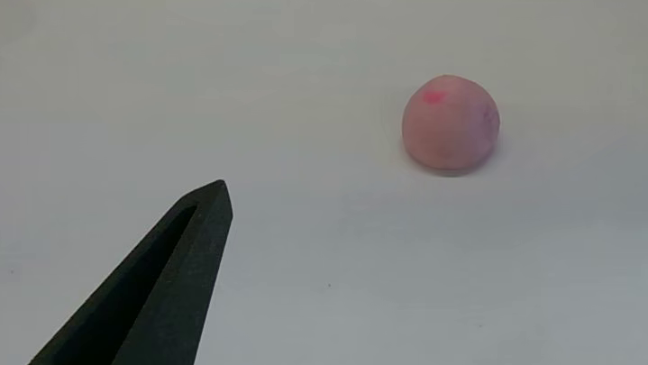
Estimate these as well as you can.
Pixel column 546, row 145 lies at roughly 37.0 cm from the camera.
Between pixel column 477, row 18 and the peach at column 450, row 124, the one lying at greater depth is pixel column 477, row 18.
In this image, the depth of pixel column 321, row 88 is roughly 44.3 cm.
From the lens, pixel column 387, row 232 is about 32.8 cm away.
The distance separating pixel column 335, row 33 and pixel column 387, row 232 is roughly 23.6 cm.
